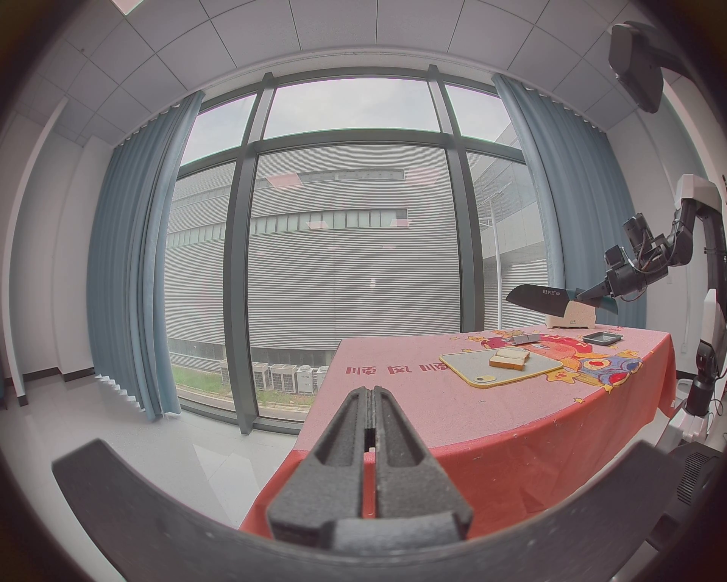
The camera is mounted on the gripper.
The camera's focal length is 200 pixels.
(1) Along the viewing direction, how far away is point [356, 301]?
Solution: Approx. 119.5 centimetres
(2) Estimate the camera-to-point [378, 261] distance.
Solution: Approx. 119.4 centimetres
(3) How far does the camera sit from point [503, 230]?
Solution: Approx. 115.4 centimetres
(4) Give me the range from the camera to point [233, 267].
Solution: Approx. 105.7 centimetres
